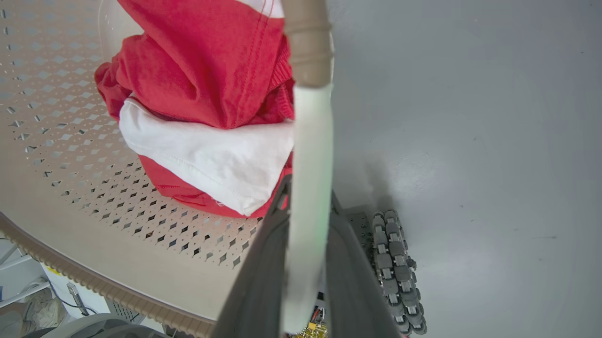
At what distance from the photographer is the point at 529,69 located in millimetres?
331

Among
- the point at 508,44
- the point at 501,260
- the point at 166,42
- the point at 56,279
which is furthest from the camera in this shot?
the point at 56,279

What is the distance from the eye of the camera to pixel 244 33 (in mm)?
174

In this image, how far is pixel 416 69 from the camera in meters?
0.369

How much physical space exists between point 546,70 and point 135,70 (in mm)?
525

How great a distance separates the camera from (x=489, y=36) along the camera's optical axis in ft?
1.091

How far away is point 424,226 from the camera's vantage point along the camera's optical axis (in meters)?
0.454

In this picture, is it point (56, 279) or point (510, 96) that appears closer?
point (510, 96)

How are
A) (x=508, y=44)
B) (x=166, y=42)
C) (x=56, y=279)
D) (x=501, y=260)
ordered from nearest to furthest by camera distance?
(x=166, y=42) → (x=508, y=44) → (x=501, y=260) → (x=56, y=279)

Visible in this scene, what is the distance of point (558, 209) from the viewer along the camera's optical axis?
1.243 feet

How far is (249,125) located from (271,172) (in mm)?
45

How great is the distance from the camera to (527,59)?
32.7cm

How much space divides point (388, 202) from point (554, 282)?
1.203 ft

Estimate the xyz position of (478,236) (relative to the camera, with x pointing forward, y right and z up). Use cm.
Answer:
(43.5, 34.4, -13.5)

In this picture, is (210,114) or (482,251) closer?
(210,114)

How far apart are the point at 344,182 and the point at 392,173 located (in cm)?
9.0

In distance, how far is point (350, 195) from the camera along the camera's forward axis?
47.3cm

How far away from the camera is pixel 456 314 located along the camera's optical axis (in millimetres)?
514

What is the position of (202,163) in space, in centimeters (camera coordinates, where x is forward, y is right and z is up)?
(19.7, -8.0, 0.2)

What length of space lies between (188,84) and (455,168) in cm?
42.7

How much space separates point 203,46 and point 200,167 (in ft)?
0.320

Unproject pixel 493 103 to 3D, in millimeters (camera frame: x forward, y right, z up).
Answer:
(356, 306, 100)
